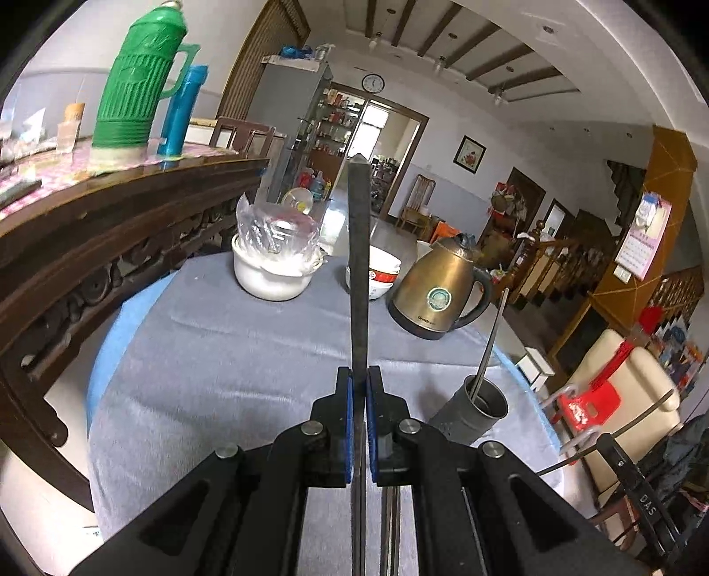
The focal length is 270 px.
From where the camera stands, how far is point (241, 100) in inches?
76.04

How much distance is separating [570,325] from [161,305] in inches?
103.51

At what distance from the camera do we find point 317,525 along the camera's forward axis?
20.7 centimetres

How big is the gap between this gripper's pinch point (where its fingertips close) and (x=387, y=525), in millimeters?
235

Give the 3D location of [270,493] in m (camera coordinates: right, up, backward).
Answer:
(-0.019, -0.043, -0.049)

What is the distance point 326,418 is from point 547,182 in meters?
6.06

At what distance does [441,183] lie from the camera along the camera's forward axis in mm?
4230

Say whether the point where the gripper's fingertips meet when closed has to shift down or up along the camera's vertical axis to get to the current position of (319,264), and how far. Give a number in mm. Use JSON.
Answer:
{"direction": "up", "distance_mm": 110}

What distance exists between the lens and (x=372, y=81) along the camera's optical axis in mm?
3319

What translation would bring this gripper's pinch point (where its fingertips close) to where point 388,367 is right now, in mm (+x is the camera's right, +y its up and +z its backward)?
(61, -76, -335)

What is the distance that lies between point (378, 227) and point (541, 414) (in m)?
3.78

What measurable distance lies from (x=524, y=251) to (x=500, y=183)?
2201 millimetres

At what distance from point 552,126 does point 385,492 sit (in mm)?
5056

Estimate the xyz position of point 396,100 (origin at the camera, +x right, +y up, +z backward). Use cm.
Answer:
(70.2, 333.2, -351.1)

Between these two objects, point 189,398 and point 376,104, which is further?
point 376,104

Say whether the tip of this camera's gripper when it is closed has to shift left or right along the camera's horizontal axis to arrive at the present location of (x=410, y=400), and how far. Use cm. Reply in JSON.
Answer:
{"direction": "right", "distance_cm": 9.3}

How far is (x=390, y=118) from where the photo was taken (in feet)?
12.64

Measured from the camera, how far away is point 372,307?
626 mm

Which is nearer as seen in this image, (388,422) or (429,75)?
(388,422)

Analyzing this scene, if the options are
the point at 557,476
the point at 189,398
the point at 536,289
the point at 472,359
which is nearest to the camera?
the point at 189,398

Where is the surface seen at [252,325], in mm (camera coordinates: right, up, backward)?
(-166, -36, -426)

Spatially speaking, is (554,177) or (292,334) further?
(554,177)

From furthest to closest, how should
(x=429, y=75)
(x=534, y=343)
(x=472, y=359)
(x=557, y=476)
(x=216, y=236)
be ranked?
(x=429, y=75) → (x=534, y=343) → (x=216, y=236) → (x=472, y=359) → (x=557, y=476)

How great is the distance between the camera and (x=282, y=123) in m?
2.24

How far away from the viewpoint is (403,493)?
269 millimetres

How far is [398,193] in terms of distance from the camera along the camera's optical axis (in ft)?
14.41

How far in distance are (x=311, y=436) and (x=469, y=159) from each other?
16.772 ft
